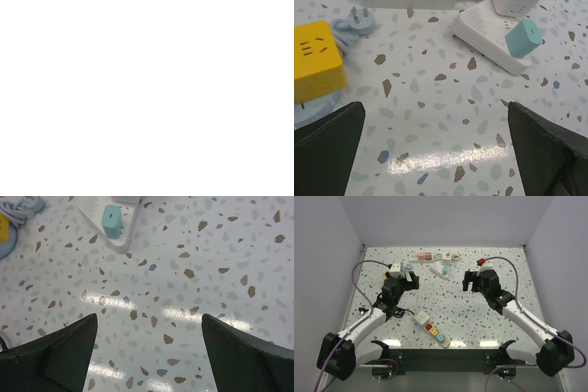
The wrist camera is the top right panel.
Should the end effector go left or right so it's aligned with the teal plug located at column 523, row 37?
Easy: right.

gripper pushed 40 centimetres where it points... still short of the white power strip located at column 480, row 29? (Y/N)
N

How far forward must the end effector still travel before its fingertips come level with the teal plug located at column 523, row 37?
That'd be 0.184 metres.

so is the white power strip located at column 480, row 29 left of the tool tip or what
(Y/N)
N

